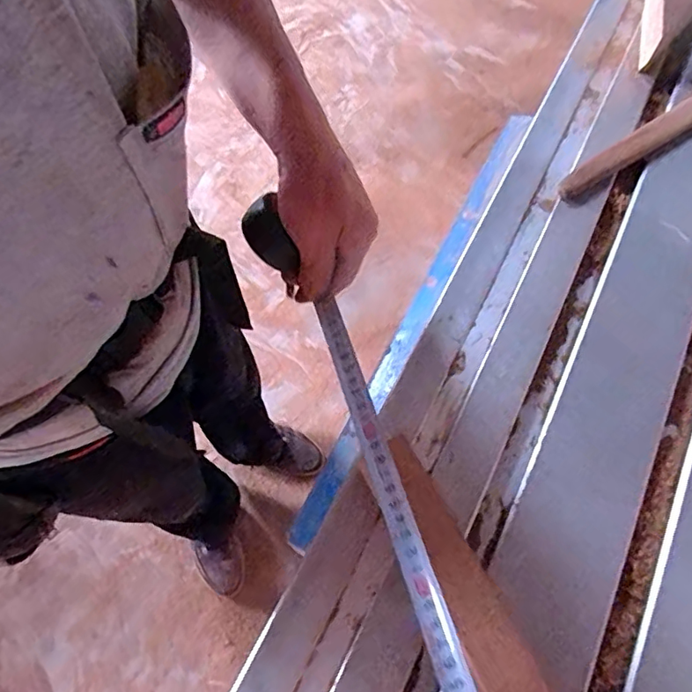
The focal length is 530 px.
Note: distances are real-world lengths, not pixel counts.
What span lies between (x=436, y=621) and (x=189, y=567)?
1.000 metres

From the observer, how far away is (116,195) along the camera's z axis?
0.891ft

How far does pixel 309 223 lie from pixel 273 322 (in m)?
1.024

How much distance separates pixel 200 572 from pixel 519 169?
1.034 meters

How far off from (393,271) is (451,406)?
1067 mm

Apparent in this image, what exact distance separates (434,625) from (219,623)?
98.3 centimetres

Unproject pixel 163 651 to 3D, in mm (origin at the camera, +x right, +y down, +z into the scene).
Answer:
(-380, 635, 1111)

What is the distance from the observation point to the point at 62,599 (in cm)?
113.8

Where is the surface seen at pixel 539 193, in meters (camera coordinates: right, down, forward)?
(0.190, -0.150, 0.525)

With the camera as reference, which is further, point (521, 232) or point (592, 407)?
point (521, 232)

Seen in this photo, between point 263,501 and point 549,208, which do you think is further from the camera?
point 263,501

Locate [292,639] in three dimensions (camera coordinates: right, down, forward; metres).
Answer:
(-0.037, 0.202, 0.367)

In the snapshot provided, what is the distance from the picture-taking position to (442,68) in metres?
1.748

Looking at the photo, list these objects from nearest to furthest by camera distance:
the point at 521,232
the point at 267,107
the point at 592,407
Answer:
the point at 267,107 → the point at 592,407 → the point at 521,232

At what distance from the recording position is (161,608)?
3.752ft

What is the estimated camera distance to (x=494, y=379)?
1.450ft

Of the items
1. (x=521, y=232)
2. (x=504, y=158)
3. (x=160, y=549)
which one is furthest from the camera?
(x=160, y=549)

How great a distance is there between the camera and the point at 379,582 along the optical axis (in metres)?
0.384

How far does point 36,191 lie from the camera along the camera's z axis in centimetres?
23.1

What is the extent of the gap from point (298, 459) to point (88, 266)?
3.205 feet

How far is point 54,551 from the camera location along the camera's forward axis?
1182mm

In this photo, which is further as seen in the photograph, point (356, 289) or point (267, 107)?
point (356, 289)

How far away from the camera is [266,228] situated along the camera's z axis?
1.312ft
